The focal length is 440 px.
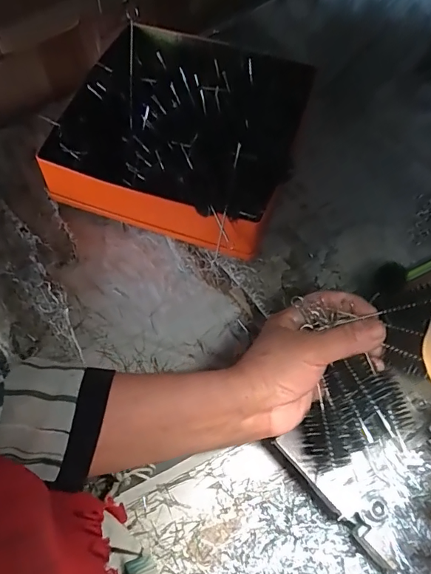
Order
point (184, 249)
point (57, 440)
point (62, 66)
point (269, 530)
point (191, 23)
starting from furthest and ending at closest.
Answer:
point (191, 23)
point (62, 66)
point (184, 249)
point (269, 530)
point (57, 440)

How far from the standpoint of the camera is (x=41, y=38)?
528 millimetres

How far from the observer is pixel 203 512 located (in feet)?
1.193

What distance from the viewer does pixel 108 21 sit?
589mm

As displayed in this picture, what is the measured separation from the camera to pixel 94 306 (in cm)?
46.5

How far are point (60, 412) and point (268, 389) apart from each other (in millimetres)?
139

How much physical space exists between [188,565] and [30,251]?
34.8 centimetres

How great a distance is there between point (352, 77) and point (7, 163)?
1.507 ft

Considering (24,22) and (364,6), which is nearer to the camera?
(24,22)

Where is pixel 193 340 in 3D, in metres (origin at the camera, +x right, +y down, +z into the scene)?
(-0.023, 0.055, 0.445)

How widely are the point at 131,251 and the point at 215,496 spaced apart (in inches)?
10.71

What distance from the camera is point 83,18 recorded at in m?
0.550

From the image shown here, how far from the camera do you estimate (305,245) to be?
1.661ft

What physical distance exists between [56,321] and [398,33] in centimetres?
55.7

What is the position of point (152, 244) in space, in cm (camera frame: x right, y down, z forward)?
(-7.1, -4.6, 49.7)

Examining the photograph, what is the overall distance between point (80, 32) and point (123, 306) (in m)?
0.352

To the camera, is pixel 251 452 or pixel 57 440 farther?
pixel 251 452

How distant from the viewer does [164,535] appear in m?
0.354

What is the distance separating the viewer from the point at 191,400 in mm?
292

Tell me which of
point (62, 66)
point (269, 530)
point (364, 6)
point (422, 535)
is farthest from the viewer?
point (364, 6)

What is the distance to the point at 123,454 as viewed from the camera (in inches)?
11.29

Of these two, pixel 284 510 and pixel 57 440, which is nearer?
pixel 57 440

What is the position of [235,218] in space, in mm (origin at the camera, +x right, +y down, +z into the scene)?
(18, -64, 430)
